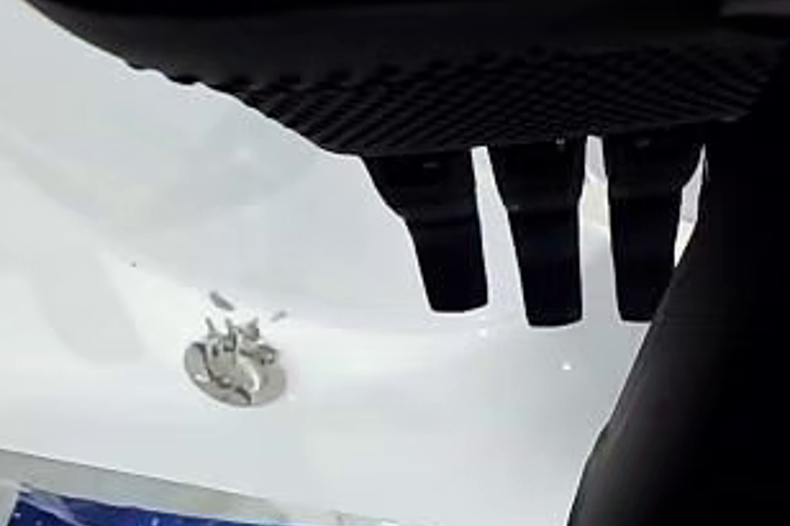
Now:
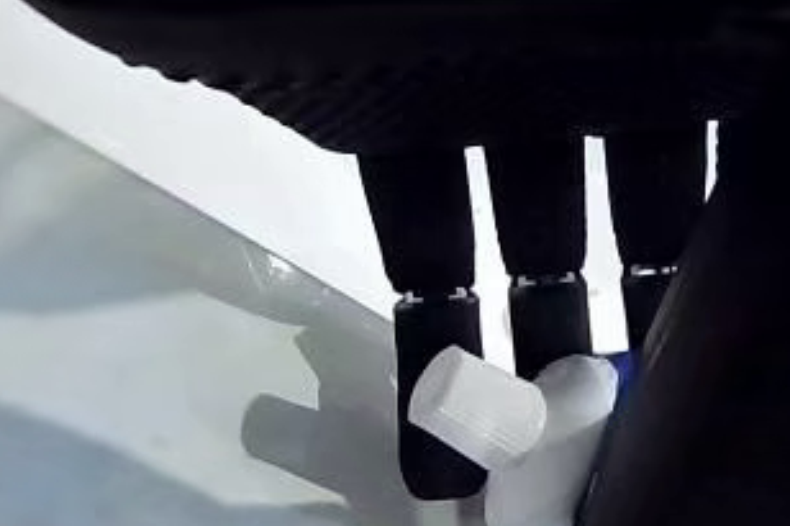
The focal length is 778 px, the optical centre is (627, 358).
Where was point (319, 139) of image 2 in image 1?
on the gripper
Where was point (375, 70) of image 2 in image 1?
on the gripper
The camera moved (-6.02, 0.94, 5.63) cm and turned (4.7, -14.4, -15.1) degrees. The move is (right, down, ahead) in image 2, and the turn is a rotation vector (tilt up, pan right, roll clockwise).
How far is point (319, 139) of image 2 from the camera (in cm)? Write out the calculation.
In image 1: it moves with the camera, so can't triangulate
Depth by eye ~ 7.7 cm
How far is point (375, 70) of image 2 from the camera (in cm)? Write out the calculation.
In image 1: it moves with the camera, so can't triangulate
Depth by eye ~ 6.2 cm
